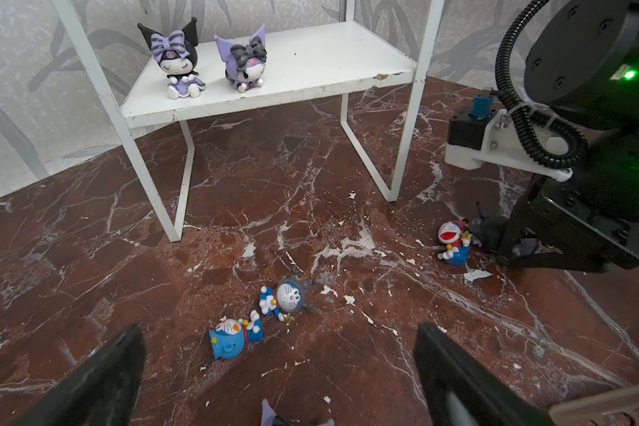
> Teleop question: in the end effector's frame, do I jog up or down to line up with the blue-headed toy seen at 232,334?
down
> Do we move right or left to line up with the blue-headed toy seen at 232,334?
left
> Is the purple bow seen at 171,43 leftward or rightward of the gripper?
left
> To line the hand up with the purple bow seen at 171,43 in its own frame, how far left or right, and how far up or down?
left 3.4 inches and up 3.1 inches
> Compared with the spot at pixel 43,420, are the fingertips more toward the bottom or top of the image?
top
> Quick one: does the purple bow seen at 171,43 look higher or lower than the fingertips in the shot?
higher
